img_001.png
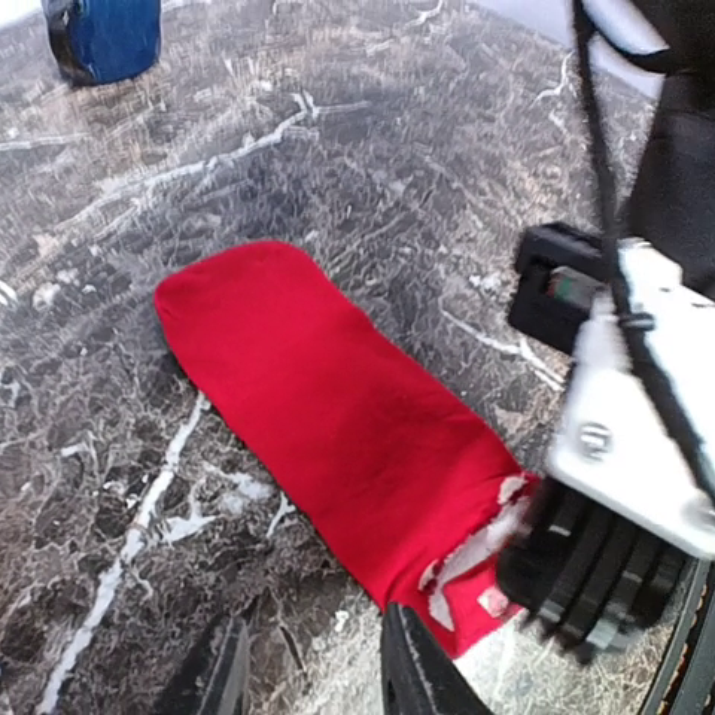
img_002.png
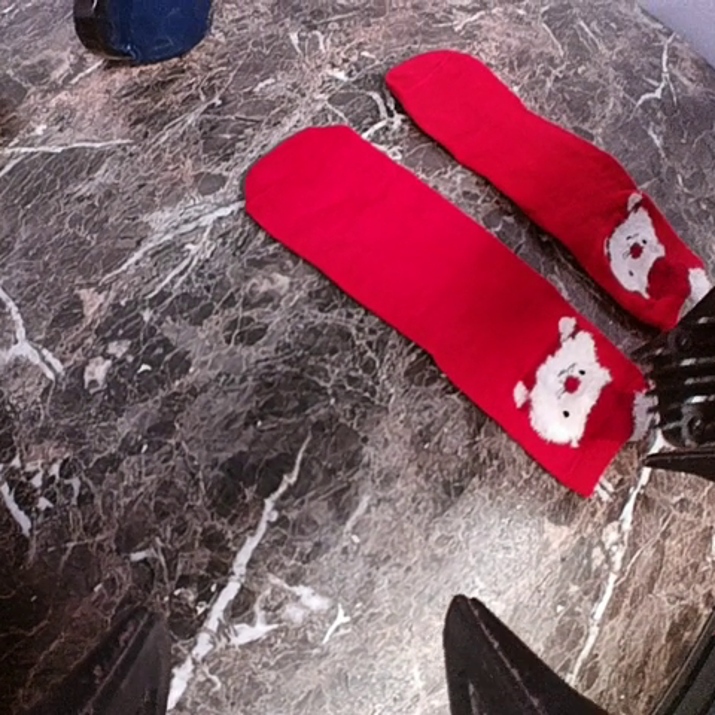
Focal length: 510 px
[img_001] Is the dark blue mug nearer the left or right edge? left
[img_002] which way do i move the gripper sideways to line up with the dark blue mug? left
